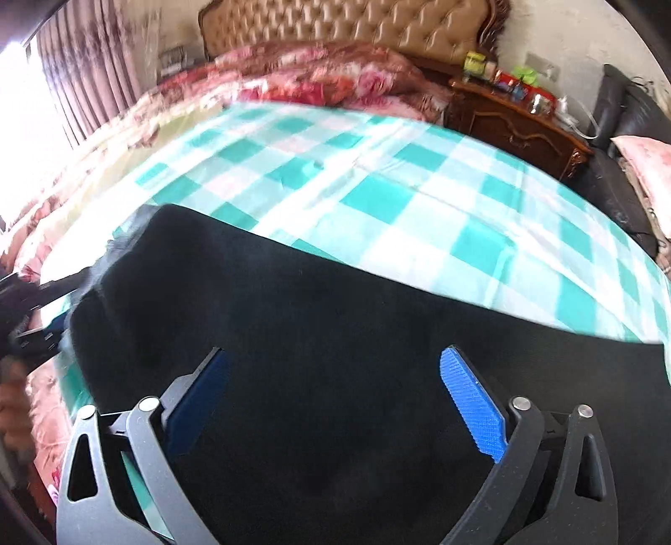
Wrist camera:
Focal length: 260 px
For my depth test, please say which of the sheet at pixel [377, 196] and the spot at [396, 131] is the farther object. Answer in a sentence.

Between the sheet at pixel [377, 196] and the spot at [396, 131], the one lying at greater depth is the spot at [396, 131].

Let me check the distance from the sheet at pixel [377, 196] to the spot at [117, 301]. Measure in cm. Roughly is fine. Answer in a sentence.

The sheet at pixel [377, 196] and the spot at [117, 301] are 28 cm apart.

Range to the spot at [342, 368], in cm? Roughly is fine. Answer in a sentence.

Relative to the camera, the spot at [342, 368] sits at a depth of 15 cm.

